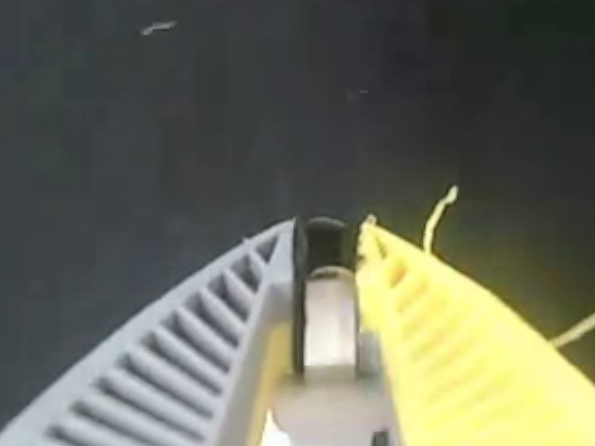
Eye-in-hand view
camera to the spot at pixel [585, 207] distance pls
roughly 20 cm
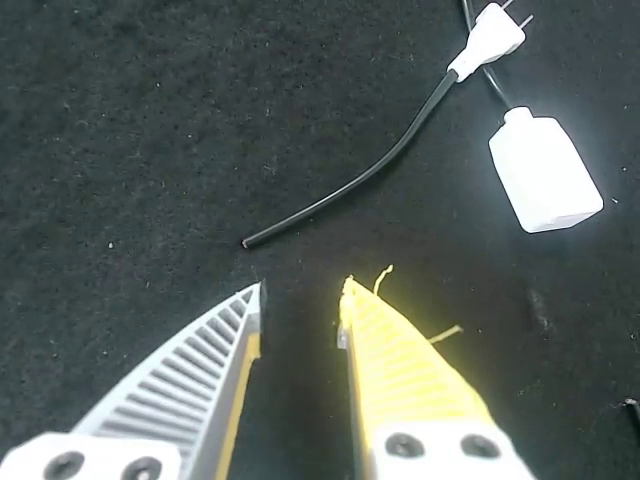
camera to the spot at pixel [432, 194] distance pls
roughly 20 cm
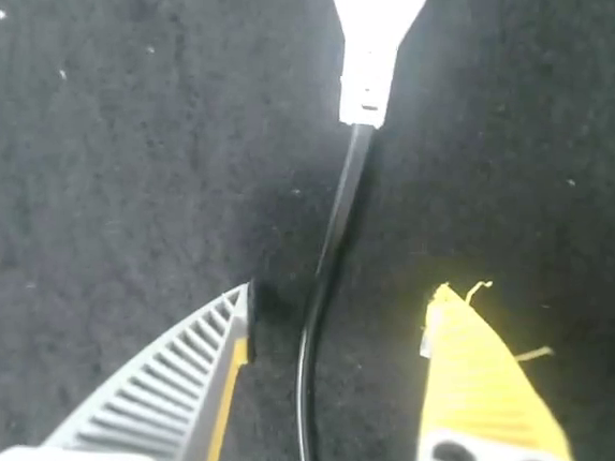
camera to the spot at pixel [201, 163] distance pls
roughly 12 cm
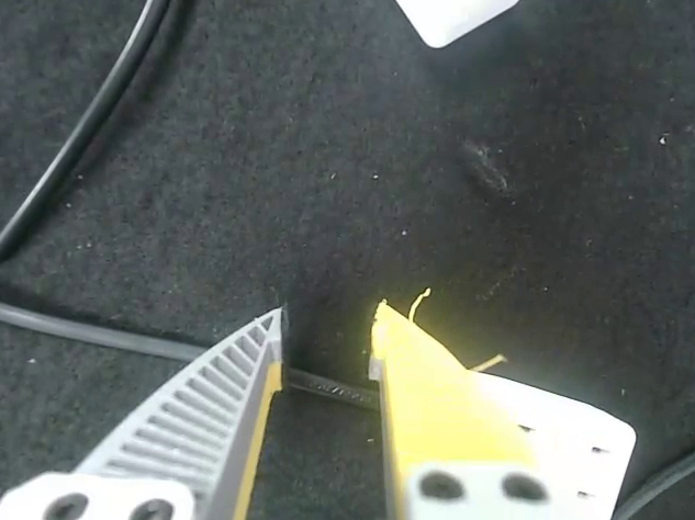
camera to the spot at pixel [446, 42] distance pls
roughly 14 cm
